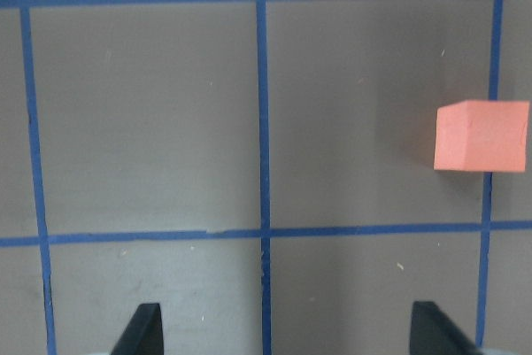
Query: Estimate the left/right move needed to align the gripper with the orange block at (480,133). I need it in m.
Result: 0.190 right
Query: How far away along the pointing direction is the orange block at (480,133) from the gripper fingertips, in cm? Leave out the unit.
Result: 24.5
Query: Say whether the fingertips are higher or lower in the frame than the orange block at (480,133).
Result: lower
